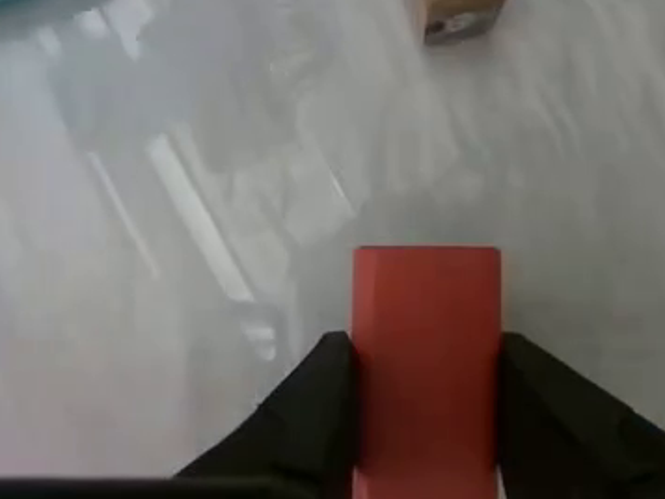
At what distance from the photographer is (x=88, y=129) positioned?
0.442ft

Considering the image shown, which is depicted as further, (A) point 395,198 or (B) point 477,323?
(A) point 395,198

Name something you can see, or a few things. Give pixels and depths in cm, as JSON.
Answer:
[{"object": "small flat red block", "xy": [427, 360], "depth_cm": 8.9}]

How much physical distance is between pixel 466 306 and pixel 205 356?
6.4cm

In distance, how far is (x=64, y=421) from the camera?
0.135 meters

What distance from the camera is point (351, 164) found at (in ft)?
0.416

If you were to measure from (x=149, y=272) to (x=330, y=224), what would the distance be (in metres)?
0.041

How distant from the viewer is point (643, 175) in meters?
0.119

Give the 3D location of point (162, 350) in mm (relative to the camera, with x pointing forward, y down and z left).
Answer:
(132, 22, 37)

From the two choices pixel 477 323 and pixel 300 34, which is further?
pixel 300 34

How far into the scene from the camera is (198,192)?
131 mm

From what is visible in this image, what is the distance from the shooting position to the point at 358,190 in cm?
12.7

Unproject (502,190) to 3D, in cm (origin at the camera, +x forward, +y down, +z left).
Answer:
(12.2, -1.2, -3.5)

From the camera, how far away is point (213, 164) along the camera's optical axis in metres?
0.131

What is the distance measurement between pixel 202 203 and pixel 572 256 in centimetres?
7.8

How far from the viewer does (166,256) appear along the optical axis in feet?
0.433

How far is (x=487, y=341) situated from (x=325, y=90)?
6.6 centimetres
